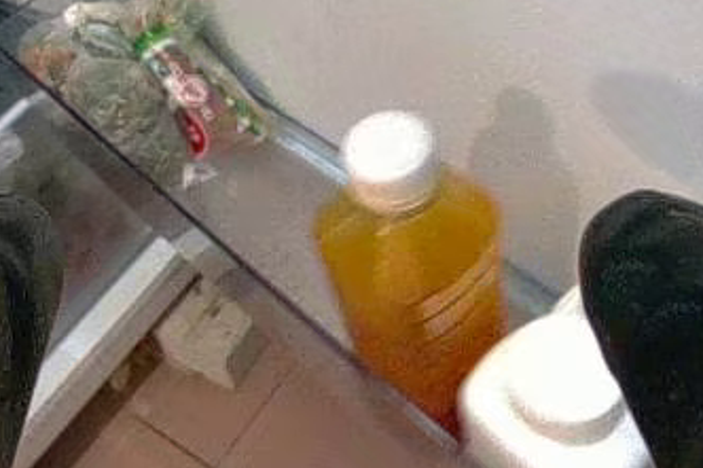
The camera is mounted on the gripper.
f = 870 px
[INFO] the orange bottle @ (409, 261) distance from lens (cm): 29.6
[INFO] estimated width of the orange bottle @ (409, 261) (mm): 63
